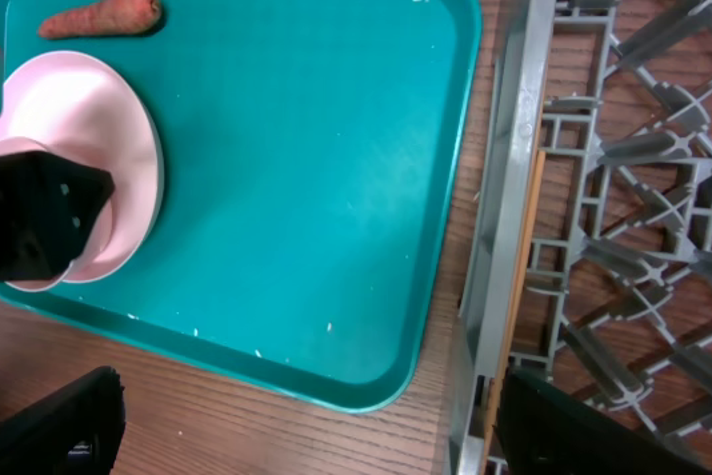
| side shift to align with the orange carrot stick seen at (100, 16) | 15.8 cm to the left. |
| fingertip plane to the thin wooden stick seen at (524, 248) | 9.6 cm. |
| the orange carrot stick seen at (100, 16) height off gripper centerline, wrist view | 8.5 cm up. |
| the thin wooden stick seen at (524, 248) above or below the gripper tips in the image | Above. |
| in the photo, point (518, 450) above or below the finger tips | Below. |
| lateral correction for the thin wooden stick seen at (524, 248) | 9.2 cm to the right. |
